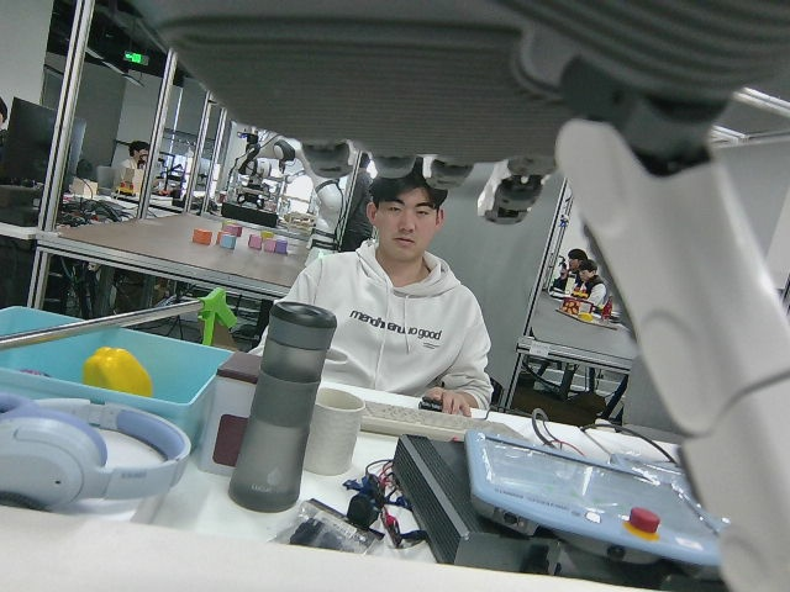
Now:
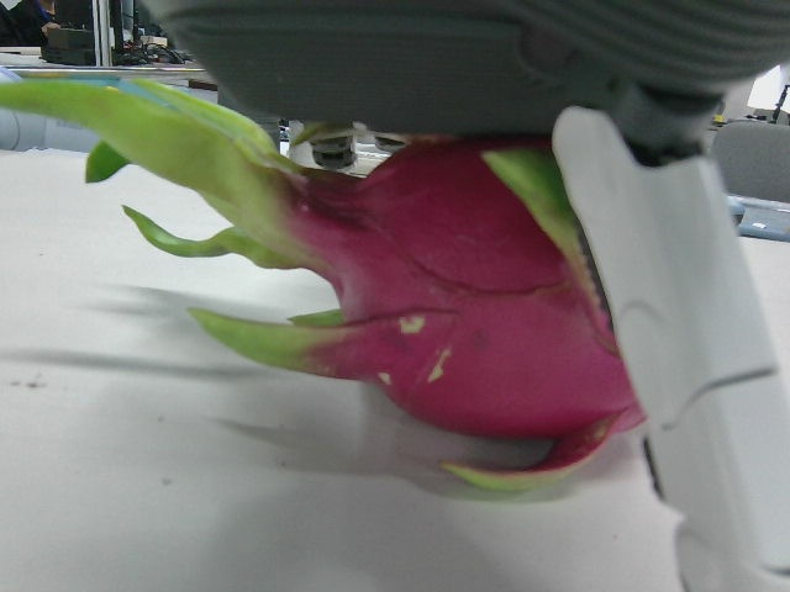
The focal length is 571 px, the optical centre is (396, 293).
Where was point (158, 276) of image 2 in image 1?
out of view
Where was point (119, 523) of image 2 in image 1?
out of view
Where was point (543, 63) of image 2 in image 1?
on the gripper
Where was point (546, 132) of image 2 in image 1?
on the gripper
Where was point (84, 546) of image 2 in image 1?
out of view
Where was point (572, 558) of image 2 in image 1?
out of view
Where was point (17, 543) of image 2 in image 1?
out of view
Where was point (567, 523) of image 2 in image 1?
out of view
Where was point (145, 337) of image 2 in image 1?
out of view
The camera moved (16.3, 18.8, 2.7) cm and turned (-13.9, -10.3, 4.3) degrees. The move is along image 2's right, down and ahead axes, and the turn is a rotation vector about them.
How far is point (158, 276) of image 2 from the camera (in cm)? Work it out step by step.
Match in image 1: out of view, so can't triangulate
Depth: about 26.8 cm
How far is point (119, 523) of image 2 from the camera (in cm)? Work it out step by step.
Match in image 1: out of view, so can't triangulate
Depth: about 13.6 cm
